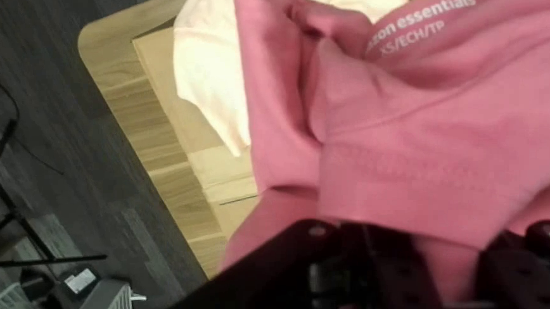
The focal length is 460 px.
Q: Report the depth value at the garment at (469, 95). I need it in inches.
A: 4.7 in.
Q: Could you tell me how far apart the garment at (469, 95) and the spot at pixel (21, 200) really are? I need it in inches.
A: 87.7 in.
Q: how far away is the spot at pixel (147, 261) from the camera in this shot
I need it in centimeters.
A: 208.1 cm.
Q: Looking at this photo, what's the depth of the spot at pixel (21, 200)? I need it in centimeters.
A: 204.8 cm.
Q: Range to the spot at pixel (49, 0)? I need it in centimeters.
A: 157.6 cm.
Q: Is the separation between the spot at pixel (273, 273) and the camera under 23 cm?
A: Yes.
